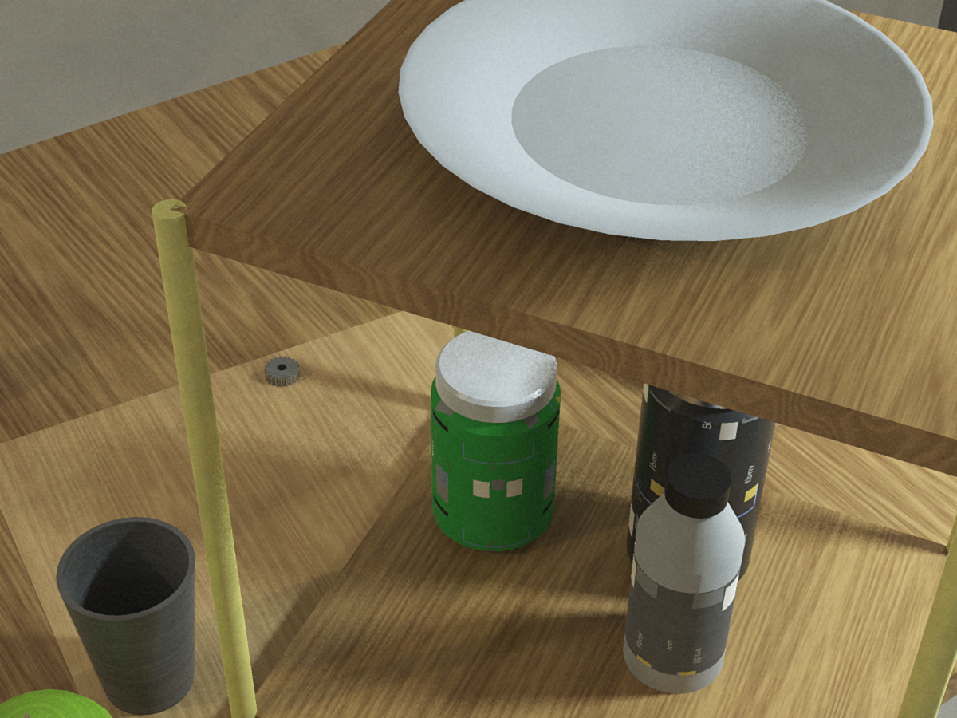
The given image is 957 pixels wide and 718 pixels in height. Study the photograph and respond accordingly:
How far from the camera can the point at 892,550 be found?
856mm

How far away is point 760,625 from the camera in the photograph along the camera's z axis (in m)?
0.814

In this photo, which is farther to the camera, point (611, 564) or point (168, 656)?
point (611, 564)

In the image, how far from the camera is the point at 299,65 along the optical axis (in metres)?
1.283

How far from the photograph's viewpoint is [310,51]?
3.137 metres

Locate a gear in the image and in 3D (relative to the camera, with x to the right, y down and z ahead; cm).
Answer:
(281,371), at (-12.6, 0.8, 97.8)

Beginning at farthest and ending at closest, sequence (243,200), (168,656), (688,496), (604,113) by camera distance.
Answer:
(168,656)
(688,496)
(604,113)
(243,200)

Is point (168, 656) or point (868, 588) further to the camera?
point (868, 588)

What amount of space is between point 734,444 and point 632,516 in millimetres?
96

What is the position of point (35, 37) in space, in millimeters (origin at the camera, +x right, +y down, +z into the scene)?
(-918, -667, 3170)

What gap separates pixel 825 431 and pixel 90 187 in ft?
2.547

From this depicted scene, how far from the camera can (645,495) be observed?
0.796 metres

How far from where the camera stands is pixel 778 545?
85.8 centimetres

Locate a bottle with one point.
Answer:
(684,578)

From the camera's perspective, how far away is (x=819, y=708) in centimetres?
77.4

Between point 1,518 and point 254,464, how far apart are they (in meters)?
0.148

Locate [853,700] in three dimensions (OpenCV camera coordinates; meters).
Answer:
(0.191, 0.174, 0.778)

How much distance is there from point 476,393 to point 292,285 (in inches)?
12.26

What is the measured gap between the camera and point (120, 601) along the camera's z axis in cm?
79.4
